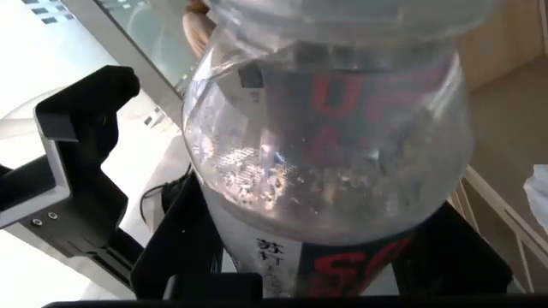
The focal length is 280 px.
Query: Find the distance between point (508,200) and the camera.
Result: 54.0 cm
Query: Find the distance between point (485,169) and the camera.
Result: 61.6 cm
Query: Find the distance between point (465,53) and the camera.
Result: 72.1 cm
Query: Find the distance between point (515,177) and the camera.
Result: 56.5 cm
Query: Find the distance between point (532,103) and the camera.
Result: 67.4 cm
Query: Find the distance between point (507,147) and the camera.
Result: 62.7 cm
